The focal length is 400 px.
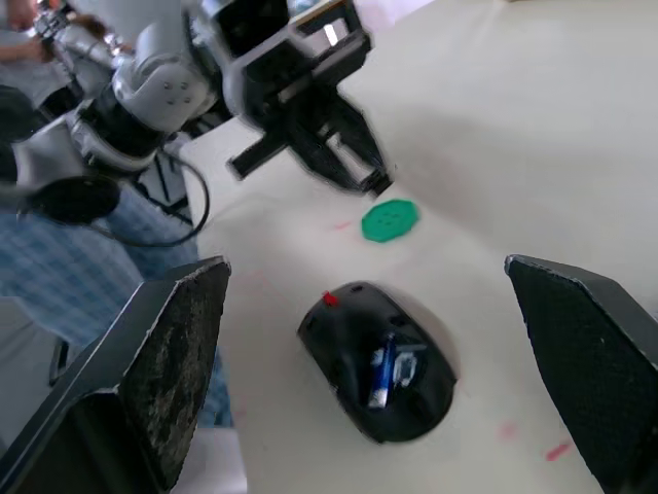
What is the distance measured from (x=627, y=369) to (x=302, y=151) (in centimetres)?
20.5

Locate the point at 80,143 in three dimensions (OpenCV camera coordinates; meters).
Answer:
(-0.200, -0.080, 0.322)

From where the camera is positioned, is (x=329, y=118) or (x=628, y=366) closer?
(x=628, y=366)

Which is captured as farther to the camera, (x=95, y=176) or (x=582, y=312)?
(x=95, y=176)

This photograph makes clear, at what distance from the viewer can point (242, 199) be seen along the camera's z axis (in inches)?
18.02

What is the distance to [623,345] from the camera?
0.06m

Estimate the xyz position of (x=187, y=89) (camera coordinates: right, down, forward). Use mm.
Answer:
(-101, -110, 287)

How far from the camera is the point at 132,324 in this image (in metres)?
0.06

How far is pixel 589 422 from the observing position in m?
0.07

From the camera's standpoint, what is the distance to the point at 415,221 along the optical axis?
0.32 meters

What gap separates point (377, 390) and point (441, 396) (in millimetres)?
30

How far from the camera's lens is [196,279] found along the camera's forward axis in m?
0.08

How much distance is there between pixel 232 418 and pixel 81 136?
0.25 metres

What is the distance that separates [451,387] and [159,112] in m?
0.27

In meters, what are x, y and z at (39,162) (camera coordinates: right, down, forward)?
(-0.229, -0.064, 0.315)

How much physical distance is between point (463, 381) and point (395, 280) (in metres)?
0.09

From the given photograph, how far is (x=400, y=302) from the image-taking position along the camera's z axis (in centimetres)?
26.2

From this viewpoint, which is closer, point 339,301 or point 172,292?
point 172,292

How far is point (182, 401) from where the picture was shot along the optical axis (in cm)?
7.0

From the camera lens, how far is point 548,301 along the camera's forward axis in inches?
3.27

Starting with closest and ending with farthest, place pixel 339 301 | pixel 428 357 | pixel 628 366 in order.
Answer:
pixel 628 366, pixel 428 357, pixel 339 301

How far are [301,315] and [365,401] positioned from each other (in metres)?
0.10

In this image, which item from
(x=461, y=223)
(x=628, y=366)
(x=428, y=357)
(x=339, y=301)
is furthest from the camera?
(x=461, y=223)
